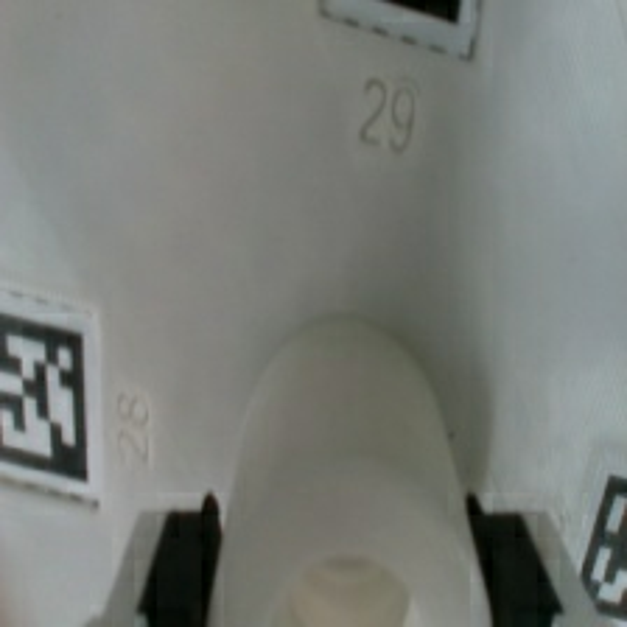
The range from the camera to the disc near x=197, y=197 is 12.1 cm.
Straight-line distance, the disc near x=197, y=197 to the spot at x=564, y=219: 9.8 cm.
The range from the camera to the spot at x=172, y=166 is 12.1 cm.
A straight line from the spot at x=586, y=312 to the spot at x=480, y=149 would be 4.1 cm long.
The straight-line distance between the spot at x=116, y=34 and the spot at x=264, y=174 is 4.2 cm.
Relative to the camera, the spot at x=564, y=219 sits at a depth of 11.7 cm.
